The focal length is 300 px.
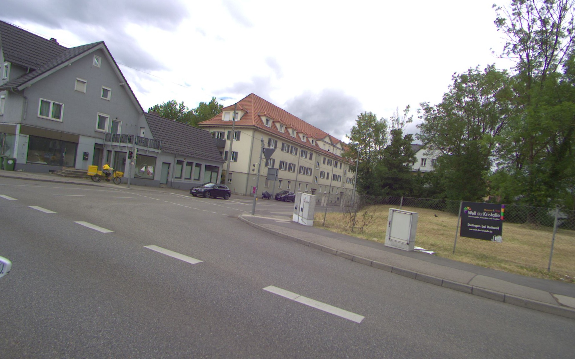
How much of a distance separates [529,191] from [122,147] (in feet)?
106

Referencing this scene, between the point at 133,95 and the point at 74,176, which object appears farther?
the point at 133,95

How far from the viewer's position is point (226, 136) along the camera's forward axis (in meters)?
42.9

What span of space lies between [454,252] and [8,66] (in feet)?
114

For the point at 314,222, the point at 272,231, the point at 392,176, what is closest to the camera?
the point at 272,231

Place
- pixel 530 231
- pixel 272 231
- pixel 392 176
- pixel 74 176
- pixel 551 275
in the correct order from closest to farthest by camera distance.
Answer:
pixel 551 275
pixel 272 231
pixel 530 231
pixel 74 176
pixel 392 176

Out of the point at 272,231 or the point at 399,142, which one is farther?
the point at 399,142

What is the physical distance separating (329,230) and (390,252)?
13.6 feet

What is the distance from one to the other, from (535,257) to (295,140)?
139 ft

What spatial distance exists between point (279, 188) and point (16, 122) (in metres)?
32.8

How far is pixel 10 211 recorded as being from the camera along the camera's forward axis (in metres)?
7.97

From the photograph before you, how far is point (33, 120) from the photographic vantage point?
23553mm

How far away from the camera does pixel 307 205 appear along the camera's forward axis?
13.3 m

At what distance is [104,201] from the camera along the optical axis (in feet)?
44.4

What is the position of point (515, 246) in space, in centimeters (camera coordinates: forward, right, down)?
(1107, 848, 212)

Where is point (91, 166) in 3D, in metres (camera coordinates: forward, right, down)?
(23.36, -15.57, -1.62)

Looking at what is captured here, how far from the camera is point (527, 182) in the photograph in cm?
1983

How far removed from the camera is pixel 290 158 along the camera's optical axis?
164ft

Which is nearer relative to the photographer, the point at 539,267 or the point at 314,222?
the point at 539,267

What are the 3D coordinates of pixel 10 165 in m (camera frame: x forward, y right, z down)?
(22.63, -21.31, -1.59)

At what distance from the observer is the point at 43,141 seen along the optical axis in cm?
2972

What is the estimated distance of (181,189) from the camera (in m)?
31.6

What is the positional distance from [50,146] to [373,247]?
111 feet
